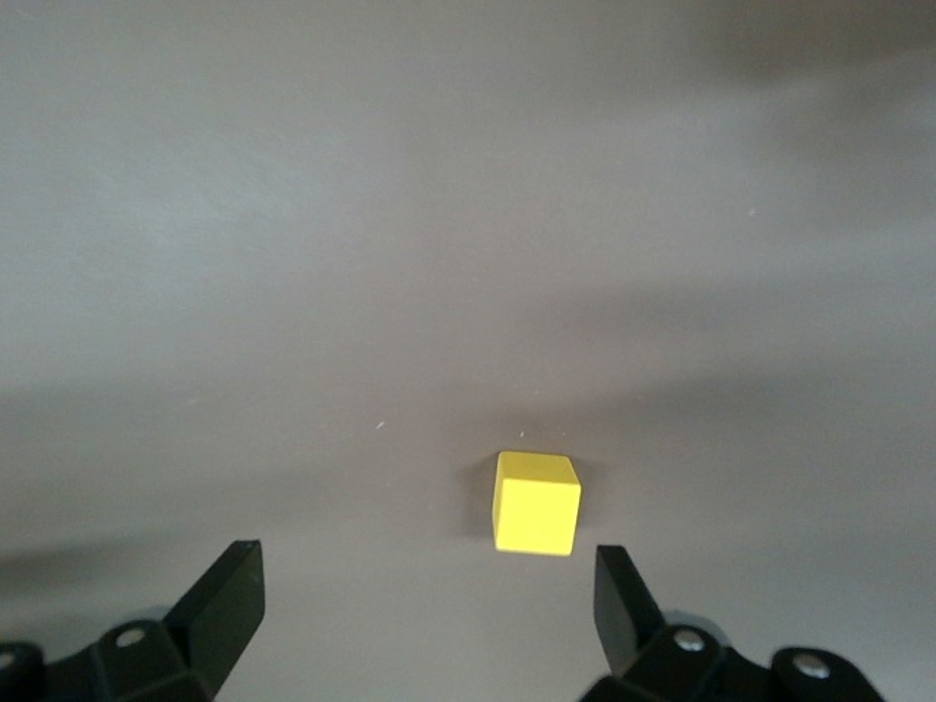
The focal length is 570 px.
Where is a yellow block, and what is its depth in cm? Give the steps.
Position in the image: (536, 502)
Edges: (532, 553), (540, 454)
Size in the image = √((540 − 532)² + (553 − 454)²) = 99 px
Physical size ≈ 6.5 cm
Distance = focal length × physical size ÷ size in the image = 570 × 6.5 ÷ 99 = 37.4 cm
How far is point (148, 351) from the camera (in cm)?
38.3
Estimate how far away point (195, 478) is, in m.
0.401
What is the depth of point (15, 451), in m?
0.397
